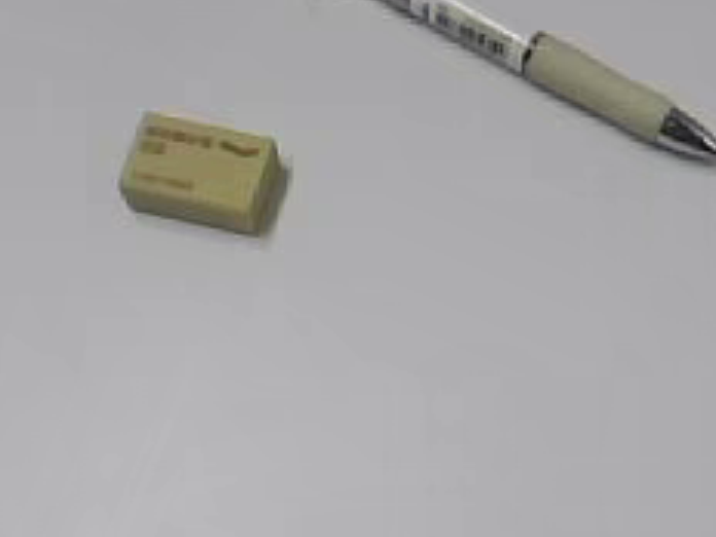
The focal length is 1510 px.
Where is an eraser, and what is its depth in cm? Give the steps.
Location: (192, 171)
Edge pixels: (128, 158), (276, 189)
Size in pixels = √((276 - 128)² + (189 - 158)²) = 151 px
Physical size ≈ 3.4 cm
Distance from the camera = focal length · physical size / size in pixels = 1510 · 3.4 / 151 = 34.0 cm
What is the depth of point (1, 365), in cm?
34.4
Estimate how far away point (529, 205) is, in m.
0.366
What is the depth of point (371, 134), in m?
0.371
